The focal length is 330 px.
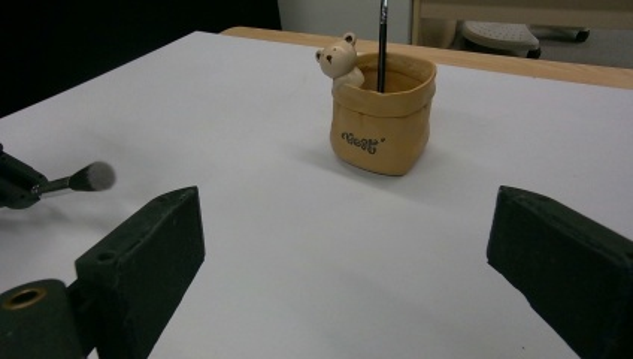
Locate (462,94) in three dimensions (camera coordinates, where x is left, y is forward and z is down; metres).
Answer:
(-0.158, 0.349, -0.091)

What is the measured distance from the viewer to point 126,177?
320 millimetres

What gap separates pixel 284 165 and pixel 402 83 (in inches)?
4.95

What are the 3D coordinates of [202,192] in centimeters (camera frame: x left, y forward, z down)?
(10.1, 28.8, 1.1)

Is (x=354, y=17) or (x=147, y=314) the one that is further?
(x=354, y=17)

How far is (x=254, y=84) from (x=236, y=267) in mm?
287

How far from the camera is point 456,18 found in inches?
52.39

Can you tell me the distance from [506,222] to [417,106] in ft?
0.505

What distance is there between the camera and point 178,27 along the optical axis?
4.471 feet

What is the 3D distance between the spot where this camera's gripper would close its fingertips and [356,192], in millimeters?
152

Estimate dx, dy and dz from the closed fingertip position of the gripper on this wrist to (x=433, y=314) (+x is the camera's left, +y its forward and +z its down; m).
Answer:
(-0.058, 0.070, 0.070)

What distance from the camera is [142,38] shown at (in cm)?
126.8

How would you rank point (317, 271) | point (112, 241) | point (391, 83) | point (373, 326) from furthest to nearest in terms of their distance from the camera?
point (391, 83) → point (317, 271) → point (373, 326) → point (112, 241)

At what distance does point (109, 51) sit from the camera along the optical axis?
47.00 inches

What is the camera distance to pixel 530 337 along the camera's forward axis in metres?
0.167

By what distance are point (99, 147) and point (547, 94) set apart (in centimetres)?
48.9

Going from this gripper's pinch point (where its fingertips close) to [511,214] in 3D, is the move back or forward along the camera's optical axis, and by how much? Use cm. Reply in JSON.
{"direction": "back", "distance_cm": 2.5}

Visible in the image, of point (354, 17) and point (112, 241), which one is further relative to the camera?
point (354, 17)

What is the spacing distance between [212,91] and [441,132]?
29.8 cm

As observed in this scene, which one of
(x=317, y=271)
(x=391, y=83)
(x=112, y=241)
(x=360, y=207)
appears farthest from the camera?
(x=391, y=83)

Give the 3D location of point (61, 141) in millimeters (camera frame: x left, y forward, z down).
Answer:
(308, 392, -46)

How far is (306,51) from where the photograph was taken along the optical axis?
0.501 meters

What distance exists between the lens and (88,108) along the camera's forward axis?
452 mm

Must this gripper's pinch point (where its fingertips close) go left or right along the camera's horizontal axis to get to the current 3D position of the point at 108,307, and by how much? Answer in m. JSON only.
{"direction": "left", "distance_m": 0.047}

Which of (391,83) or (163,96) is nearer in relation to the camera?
(391,83)

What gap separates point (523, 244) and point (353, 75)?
17.9 centimetres

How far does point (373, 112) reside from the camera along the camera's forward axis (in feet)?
0.760
